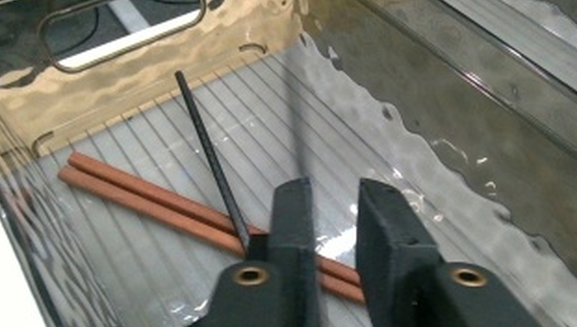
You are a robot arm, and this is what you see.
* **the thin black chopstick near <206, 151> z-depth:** 0.219 m
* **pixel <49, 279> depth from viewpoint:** 0.112 m
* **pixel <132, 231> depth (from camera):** 0.192 m
